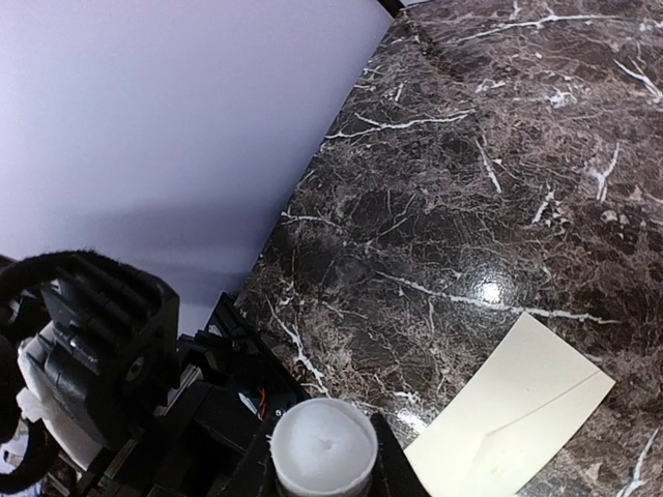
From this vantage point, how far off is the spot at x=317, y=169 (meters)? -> 0.603 metres.
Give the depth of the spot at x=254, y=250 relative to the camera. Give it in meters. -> 0.666 metres.
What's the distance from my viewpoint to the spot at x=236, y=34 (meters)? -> 0.521 metres.
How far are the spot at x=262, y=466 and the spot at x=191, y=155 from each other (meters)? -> 0.558 metres.
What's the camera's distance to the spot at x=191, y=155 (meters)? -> 0.548 metres.
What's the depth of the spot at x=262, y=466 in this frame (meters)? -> 0.071 metres.
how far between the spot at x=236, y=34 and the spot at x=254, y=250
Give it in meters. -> 0.397 metres.
